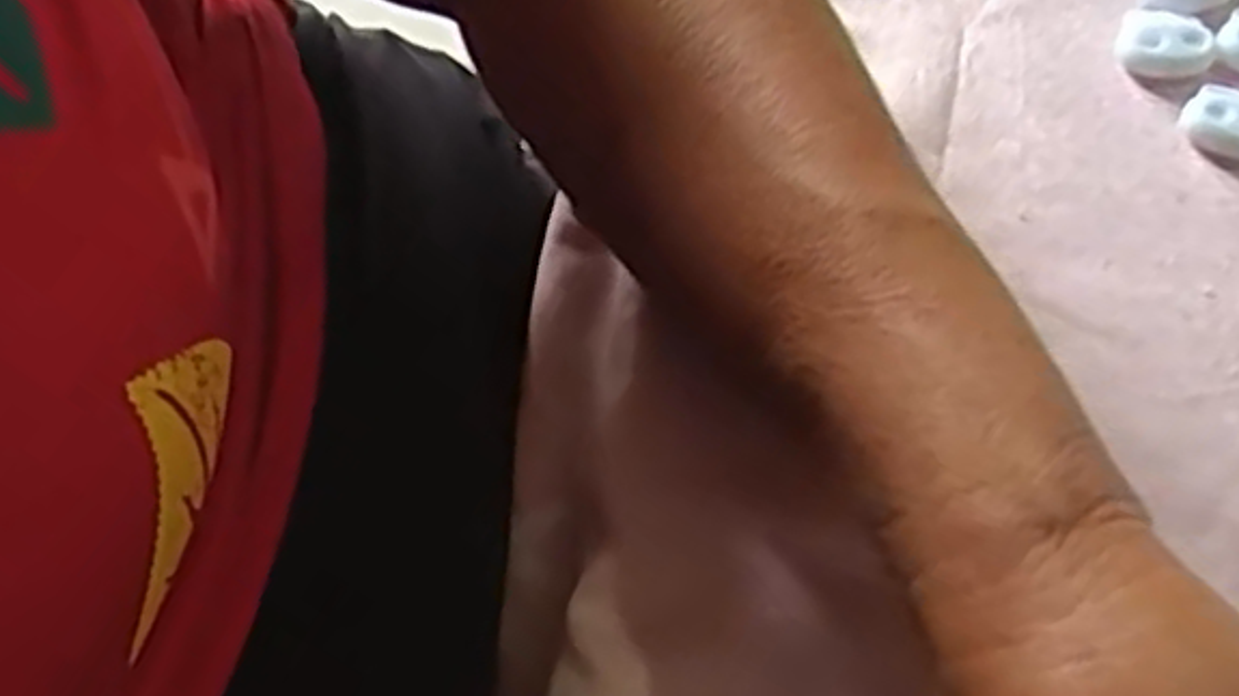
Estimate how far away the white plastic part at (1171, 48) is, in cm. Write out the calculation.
Edge pixels: (1114, 48), (1217, 48)
Real size ≈ 2.4 cm
Apparent size = 1217 − 1114 = 103 px
Focal length ≈ 1270 px
Distance from the camera = focal length × real size ÷ apparent size = 1270 × 2.4 ÷ 103 = 29.6 cm
